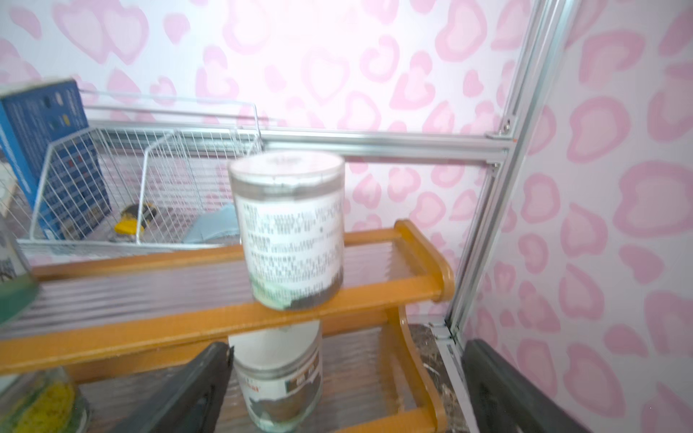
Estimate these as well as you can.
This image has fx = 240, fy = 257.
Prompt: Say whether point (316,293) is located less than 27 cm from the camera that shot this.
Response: Yes.

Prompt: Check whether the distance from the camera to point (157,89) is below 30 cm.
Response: No.

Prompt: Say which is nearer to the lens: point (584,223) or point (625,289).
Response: Point (625,289).

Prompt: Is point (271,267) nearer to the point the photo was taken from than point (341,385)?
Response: Yes.

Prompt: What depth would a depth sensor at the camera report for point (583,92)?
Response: 30.9 cm.

